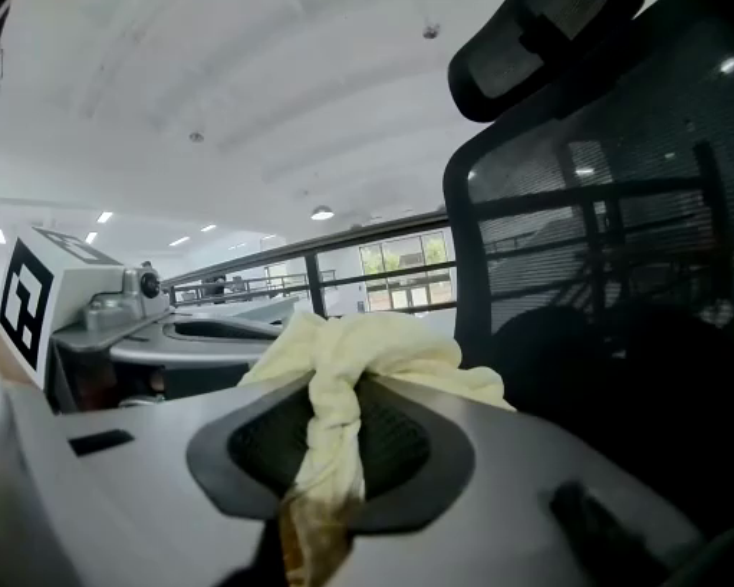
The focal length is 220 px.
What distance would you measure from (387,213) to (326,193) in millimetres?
2237

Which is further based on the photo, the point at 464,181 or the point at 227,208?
the point at 227,208

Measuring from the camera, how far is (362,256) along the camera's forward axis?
797.6 cm

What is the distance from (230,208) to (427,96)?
4507 millimetres

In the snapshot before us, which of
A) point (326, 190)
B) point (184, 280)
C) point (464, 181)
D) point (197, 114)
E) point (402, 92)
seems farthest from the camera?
point (326, 190)

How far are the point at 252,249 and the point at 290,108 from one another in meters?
4.769

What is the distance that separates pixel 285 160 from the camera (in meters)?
4.014

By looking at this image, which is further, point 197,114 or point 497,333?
point 197,114

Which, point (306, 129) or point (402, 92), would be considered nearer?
point (402, 92)

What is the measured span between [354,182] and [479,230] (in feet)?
19.564

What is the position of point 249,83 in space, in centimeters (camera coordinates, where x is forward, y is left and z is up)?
(189.7, 159.7, 294.2)

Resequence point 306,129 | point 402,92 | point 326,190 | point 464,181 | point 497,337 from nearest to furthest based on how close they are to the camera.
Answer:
point 497,337 → point 464,181 → point 402,92 → point 306,129 → point 326,190

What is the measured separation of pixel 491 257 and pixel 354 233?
745 mm

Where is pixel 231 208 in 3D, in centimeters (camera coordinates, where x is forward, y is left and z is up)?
(382.9, 288.8, 178.0)

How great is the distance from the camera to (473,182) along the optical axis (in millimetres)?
338

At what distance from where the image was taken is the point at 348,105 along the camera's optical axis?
9.407 ft

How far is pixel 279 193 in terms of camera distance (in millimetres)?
5283

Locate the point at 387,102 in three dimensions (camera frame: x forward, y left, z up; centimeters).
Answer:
(293.8, -45.8, 332.0)

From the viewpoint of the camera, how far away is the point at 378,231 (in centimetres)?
95.3

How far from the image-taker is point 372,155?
4462mm

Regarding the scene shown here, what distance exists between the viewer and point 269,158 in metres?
3.831

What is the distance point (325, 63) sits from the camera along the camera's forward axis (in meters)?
1.944

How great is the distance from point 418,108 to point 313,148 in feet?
7.564
